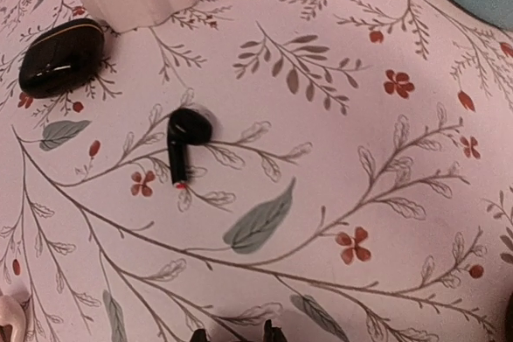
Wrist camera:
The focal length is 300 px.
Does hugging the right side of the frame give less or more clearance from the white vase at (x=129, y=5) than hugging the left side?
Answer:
More
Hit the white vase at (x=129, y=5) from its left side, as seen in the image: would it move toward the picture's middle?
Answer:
Yes
